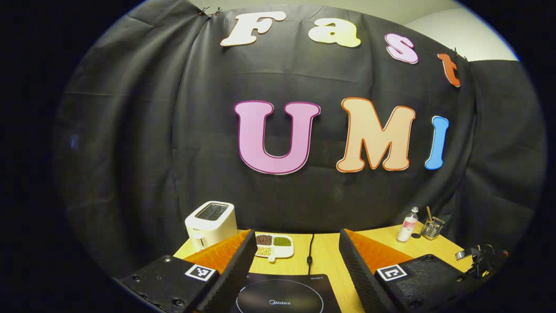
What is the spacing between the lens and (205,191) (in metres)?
0.654

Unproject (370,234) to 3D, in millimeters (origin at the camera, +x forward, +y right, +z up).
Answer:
(601, 410, -408)

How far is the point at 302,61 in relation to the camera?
546 millimetres

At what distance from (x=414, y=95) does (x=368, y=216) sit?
663 mm

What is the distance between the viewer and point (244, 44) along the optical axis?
0.568 m

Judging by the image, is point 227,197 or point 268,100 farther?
point 227,197

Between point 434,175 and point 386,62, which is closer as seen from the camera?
point 386,62

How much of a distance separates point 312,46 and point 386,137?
517 millimetres

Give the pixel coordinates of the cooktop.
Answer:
(282,306)

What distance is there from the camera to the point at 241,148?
0.613 m

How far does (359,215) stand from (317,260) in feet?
0.980

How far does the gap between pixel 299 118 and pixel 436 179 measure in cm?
78.8

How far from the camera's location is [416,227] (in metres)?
0.570

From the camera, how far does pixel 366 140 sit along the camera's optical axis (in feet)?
1.828

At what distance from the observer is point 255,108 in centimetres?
58.4

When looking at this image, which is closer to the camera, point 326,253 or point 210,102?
point 326,253

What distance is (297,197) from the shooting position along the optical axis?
628mm

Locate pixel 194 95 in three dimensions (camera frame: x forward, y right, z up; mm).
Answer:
(604, -363, 289)
